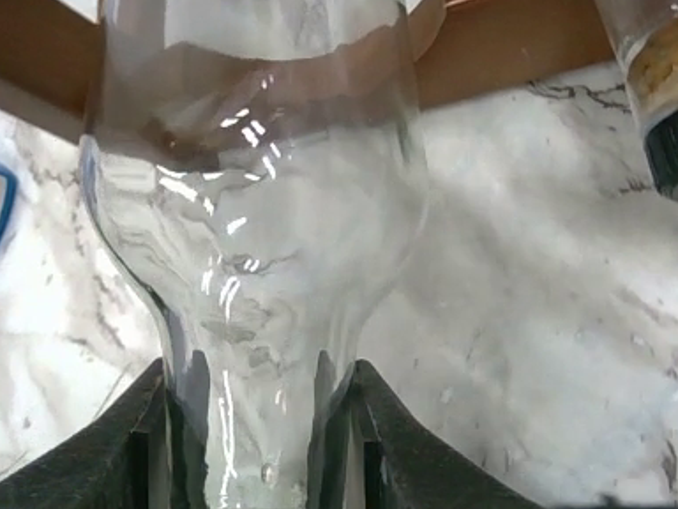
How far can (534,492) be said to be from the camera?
0.179 meters

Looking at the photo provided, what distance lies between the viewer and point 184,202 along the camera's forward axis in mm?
125

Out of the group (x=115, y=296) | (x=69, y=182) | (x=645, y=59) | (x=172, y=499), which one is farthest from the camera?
(x=69, y=182)

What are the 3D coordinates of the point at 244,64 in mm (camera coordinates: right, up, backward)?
(-17, 33, -134)

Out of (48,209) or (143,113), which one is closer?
(143,113)

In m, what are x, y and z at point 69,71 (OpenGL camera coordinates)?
(-0.069, 0.046, -0.192)

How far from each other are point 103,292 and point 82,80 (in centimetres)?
8.5

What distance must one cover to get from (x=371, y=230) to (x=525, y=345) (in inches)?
2.85

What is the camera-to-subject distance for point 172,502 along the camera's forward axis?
0.375 ft

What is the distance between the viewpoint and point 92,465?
8.9cm

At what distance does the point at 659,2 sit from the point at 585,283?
0.231ft

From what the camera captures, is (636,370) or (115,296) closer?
(636,370)

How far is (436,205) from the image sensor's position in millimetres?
208

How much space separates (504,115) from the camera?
20.5cm

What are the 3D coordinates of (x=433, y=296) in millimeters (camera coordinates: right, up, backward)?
(24, -11, -202)

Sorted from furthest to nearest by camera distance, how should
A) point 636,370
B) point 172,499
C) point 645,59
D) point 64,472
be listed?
1. point 636,370
2. point 645,59
3. point 172,499
4. point 64,472

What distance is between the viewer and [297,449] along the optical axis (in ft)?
0.380

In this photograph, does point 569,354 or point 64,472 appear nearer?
point 64,472

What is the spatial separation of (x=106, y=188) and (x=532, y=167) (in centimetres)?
11.3

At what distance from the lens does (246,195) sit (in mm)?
126

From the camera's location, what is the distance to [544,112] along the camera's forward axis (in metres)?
0.200

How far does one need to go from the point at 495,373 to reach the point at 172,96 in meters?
0.105

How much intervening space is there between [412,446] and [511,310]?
0.328 feet
